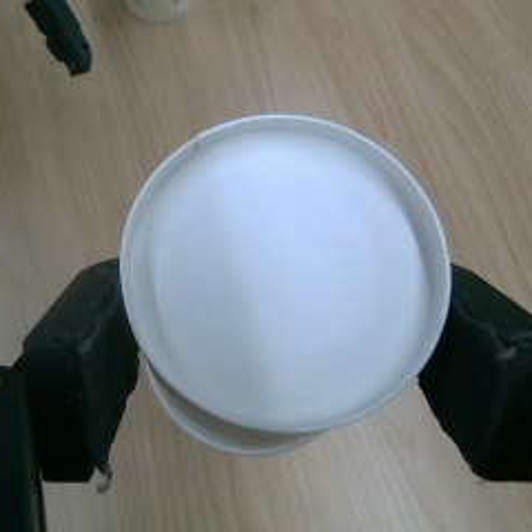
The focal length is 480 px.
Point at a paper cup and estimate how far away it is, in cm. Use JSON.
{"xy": [287, 271], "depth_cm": 8.2}
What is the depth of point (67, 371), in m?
0.069
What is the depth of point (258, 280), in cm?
8.1
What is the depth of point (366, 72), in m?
0.364
